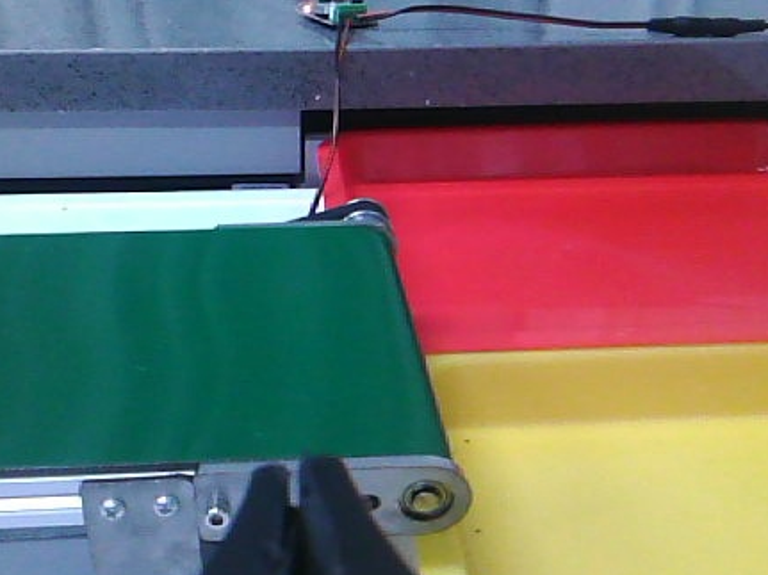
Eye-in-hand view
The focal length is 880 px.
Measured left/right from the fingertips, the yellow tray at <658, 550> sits 0.127 meters to the right.
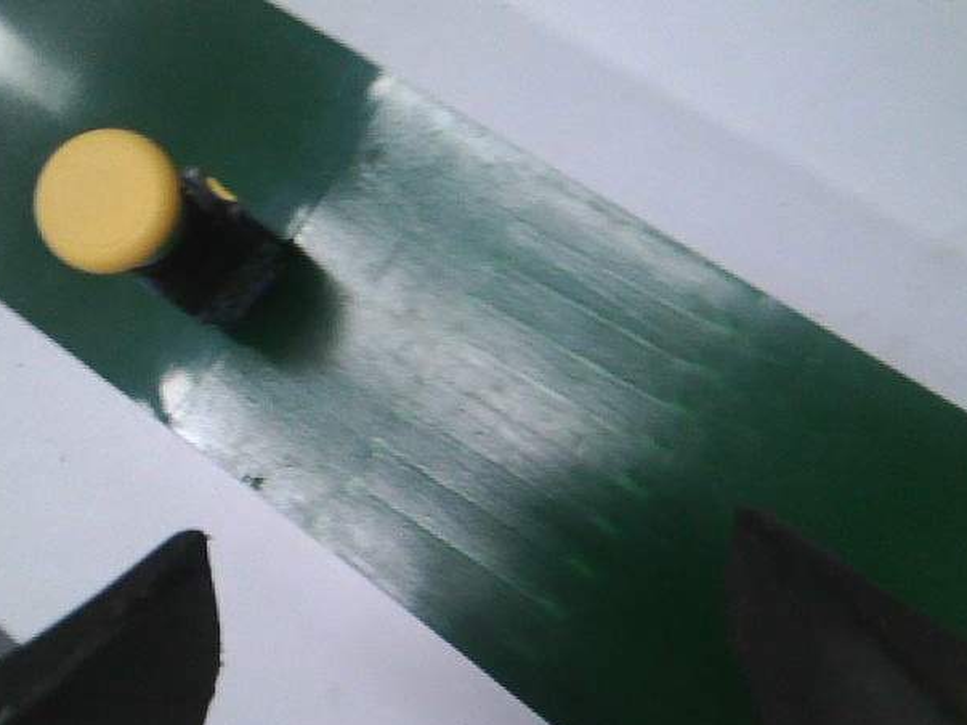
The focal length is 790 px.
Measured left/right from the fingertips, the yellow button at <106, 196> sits 0.082 meters to the left.
